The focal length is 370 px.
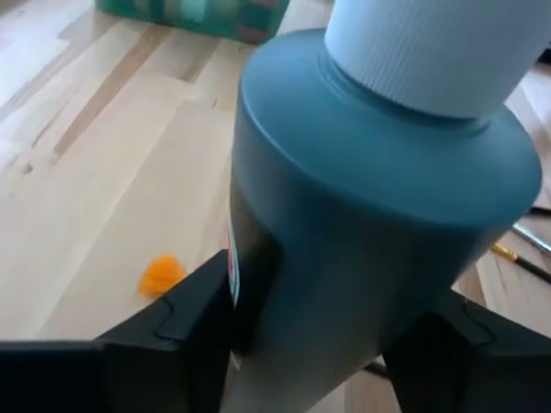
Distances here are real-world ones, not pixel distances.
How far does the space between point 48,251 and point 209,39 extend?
257 mm

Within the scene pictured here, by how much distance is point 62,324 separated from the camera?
0.515 ft

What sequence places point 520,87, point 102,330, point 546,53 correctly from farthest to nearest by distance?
point 546,53, point 520,87, point 102,330

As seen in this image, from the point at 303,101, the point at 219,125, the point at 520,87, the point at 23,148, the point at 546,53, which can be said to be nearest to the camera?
the point at 303,101

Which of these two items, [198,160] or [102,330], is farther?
[198,160]

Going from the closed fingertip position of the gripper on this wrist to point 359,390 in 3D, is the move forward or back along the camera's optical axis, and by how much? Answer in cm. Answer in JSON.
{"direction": "forward", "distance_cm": 6.3}

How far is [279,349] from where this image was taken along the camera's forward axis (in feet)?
0.259

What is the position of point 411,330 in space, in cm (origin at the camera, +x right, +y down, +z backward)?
(2.8, 2.6, -7.8)

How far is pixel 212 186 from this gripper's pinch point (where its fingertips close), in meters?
0.135

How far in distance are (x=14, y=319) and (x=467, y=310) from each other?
0.559 ft

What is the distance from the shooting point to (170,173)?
0.751 ft

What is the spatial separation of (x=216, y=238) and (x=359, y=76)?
166mm

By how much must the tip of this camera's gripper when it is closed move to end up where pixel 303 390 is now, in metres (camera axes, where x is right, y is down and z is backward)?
(-0.001, 0.026, 0.017)

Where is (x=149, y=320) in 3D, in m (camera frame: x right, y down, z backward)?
(-0.022, 0.020, -0.065)

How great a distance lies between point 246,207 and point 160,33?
0.332m

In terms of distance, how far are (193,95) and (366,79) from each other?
0.258 metres

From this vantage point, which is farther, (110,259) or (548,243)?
(548,243)

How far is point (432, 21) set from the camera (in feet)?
0.142

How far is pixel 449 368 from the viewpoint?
65 millimetres

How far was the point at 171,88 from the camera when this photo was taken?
0.286 metres

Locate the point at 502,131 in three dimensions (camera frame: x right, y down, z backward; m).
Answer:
(0.035, -0.012, -0.058)

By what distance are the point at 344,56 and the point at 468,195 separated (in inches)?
1.00

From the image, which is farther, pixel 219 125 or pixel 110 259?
pixel 219 125

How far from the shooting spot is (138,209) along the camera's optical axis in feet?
0.676

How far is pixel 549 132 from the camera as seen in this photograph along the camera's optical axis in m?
0.413

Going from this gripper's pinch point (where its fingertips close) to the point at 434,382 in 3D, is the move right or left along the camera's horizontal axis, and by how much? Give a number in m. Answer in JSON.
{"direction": "right", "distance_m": 0.022}

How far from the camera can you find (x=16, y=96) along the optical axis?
238 mm
